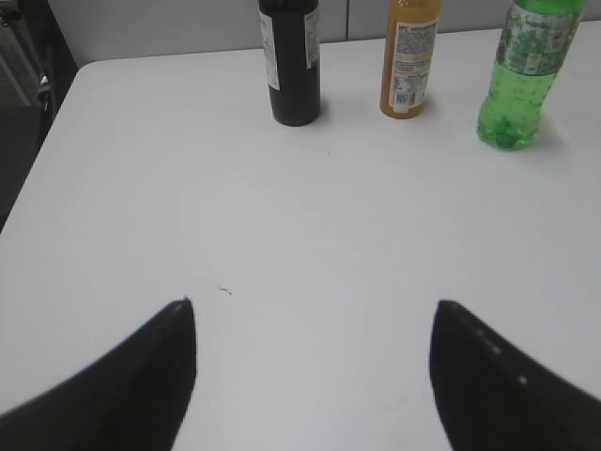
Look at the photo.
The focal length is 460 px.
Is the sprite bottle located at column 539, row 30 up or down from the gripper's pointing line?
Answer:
up
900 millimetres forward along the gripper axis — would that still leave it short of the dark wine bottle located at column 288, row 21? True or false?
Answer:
false
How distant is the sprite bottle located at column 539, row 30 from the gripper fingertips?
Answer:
37.5 centimetres
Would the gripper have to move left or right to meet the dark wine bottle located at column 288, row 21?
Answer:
left
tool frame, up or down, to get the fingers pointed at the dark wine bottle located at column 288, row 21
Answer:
up
